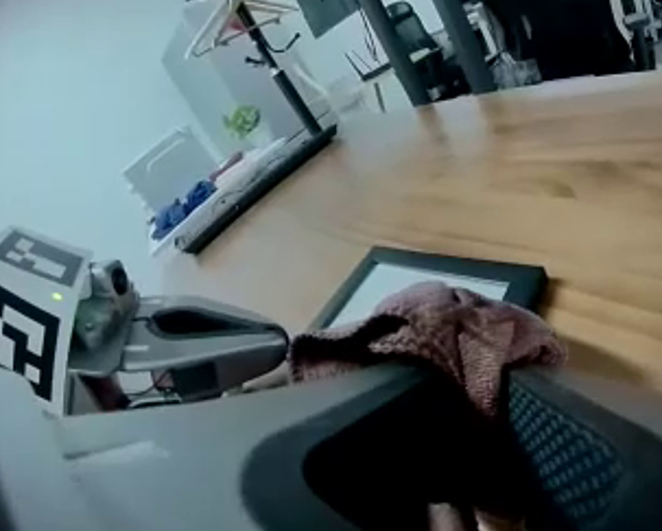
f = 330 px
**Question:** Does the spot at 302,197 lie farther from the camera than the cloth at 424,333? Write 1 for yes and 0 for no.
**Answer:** 1

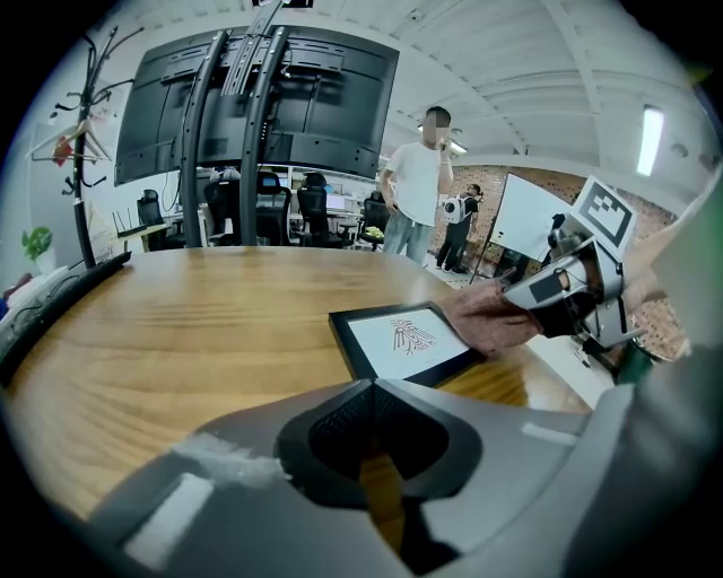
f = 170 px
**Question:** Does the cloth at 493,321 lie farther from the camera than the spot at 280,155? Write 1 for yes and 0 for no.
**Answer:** 0

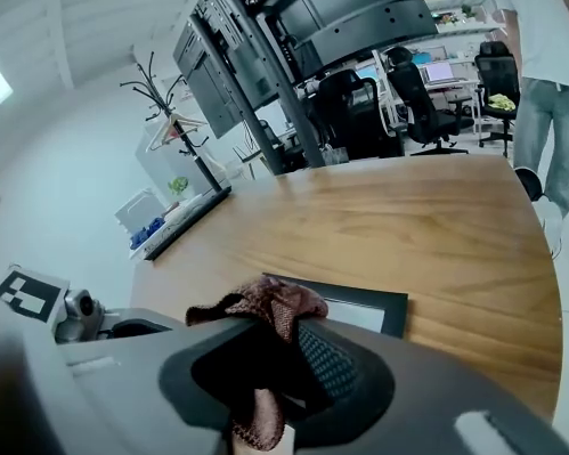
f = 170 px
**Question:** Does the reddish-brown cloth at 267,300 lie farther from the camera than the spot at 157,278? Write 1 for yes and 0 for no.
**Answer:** 0

